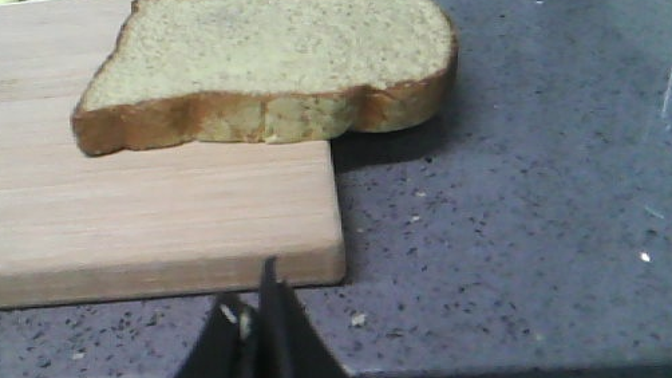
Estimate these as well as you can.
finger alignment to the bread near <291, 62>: right 1.4 centimetres, up 1.7 centimetres
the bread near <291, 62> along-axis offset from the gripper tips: 15.3 centimetres
